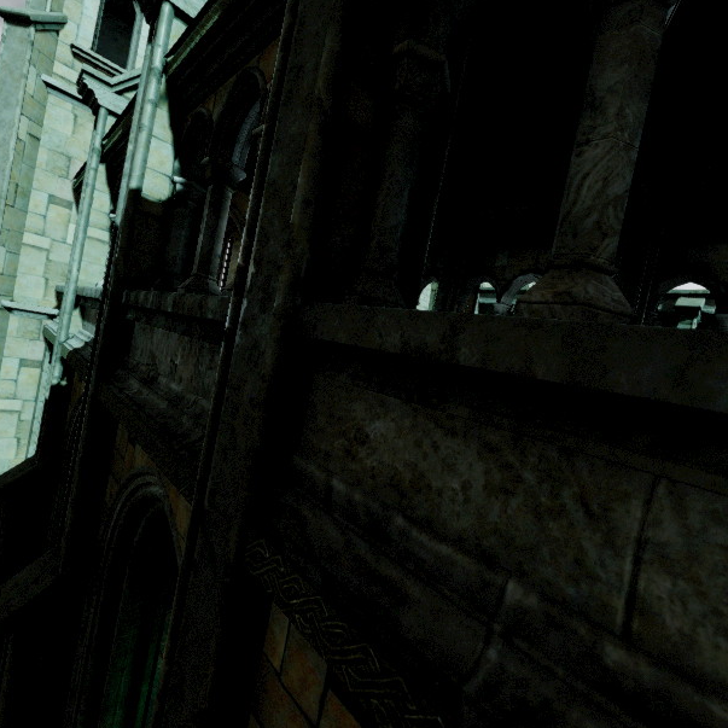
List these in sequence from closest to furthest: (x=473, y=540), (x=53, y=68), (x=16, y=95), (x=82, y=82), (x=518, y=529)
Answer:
(x=518, y=529), (x=473, y=540), (x=82, y=82), (x=16, y=95), (x=53, y=68)

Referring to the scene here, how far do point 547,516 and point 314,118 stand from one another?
5.31ft

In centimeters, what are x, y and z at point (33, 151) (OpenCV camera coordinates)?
(-693, -445, 803)

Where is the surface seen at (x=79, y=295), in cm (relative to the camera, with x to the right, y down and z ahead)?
(-447, -107, 601)

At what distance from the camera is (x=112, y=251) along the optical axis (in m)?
4.13

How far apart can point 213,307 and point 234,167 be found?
1.83 meters

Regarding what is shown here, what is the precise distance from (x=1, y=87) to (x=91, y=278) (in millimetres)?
4934

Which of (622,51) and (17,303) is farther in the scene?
(17,303)

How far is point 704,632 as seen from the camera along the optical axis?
78 cm

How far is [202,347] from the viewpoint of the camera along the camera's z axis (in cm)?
274

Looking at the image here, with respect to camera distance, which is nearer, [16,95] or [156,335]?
[156,335]

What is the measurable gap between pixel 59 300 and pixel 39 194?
2.24 metres

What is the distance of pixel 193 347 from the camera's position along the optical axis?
285cm

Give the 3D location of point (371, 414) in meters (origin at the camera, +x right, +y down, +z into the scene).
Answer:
(0.03, 0.20, 1.50)

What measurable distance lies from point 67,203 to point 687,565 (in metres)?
11.4

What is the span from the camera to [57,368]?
617 centimetres

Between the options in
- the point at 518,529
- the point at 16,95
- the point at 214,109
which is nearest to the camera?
the point at 518,529

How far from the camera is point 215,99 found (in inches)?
139

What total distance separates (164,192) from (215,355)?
2565 millimetres

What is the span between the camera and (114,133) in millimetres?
5685

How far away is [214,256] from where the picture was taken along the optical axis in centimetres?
352

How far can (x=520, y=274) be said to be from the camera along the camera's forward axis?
23.5ft

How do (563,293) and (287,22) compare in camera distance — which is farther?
(287,22)
